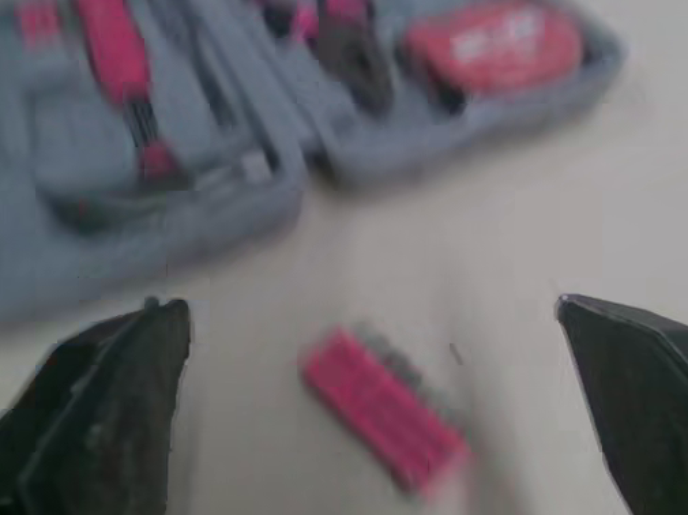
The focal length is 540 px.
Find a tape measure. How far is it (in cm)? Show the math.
Location: (506, 44)
Edge pixels: (415, 64), (576, 27)
Size in the image = sqrt((576 - 415)^2 + (64 - 27)^2) = 165 px
True size ≈ 6.4 cm
Depth = focal length * true size / size in the image = 540 * 6.4 / 165 = 20.9 cm
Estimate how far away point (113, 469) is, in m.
0.064
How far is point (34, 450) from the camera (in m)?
0.056
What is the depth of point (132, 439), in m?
0.070
